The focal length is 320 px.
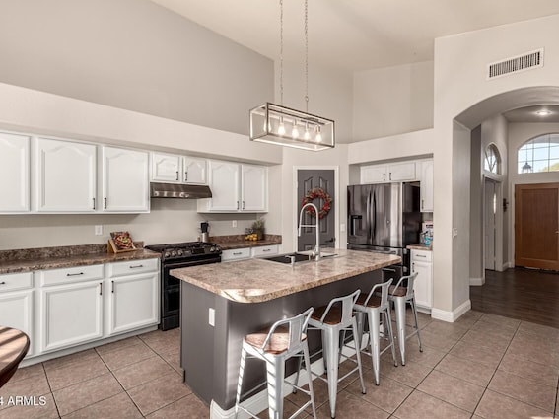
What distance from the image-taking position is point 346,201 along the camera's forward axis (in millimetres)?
5266

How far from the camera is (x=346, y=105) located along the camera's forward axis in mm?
5774

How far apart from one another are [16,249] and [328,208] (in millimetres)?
3909

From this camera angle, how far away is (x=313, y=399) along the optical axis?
2057 millimetres

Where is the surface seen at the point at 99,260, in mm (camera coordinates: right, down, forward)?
(-1802, 514, 3329)

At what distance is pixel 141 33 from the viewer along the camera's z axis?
4.03 metres

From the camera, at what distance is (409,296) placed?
303 centimetres

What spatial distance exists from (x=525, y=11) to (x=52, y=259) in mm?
5491

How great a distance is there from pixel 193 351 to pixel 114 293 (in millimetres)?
1430

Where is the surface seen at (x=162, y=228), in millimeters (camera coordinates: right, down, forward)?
(-1577, 253, 4452)

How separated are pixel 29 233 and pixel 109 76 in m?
1.92

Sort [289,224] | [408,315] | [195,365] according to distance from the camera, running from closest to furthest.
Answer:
[195,365]
[408,315]
[289,224]

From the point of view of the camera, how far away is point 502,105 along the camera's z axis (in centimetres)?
399

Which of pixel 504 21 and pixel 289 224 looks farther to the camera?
pixel 289 224

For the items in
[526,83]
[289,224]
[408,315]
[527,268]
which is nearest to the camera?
[526,83]

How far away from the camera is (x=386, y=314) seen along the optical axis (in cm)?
302

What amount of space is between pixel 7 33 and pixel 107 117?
1108 millimetres

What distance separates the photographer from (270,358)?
190 cm

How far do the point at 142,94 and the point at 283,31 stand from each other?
200cm

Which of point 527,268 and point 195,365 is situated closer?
point 195,365

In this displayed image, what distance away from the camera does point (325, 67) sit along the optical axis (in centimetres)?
541

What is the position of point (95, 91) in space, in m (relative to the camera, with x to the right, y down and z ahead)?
(-2.07, -1.33, 3.74)

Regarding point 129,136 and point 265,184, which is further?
point 265,184
